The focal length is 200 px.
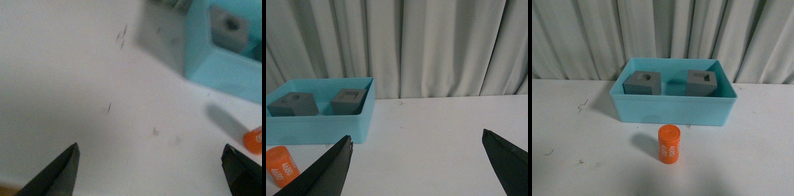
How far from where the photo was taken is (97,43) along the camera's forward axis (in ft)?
1.361

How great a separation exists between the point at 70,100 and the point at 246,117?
0.360 metres

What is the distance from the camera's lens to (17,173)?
259 millimetres

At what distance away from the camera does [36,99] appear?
1.050 ft

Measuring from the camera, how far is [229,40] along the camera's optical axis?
40.6cm

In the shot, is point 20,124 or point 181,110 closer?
point 20,124

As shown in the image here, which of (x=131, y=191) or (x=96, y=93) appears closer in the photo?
(x=131, y=191)

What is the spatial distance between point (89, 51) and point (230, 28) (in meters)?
0.290

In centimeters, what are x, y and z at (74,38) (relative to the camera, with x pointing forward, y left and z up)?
(40.4, 11.2, 11.7)

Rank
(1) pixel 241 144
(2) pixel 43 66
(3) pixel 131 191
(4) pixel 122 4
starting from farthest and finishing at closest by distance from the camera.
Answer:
(4) pixel 122 4 → (1) pixel 241 144 → (2) pixel 43 66 → (3) pixel 131 191

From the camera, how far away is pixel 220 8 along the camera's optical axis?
0.439m

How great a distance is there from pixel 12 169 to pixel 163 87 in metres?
0.289

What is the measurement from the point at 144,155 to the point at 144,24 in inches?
12.21

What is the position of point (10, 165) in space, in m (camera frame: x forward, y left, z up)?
(0.262, 0.159, -0.089)

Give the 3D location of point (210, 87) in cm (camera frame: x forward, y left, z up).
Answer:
(43.7, -17.0, 2.2)

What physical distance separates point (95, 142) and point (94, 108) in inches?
2.31

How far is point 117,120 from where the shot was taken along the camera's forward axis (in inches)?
13.44

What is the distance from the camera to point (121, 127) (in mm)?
337

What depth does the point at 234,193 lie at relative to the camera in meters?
0.090

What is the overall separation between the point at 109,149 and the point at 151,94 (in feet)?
0.448

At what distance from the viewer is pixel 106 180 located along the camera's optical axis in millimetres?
286

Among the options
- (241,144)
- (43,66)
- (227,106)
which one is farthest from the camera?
(227,106)

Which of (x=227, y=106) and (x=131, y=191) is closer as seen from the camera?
(x=131, y=191)
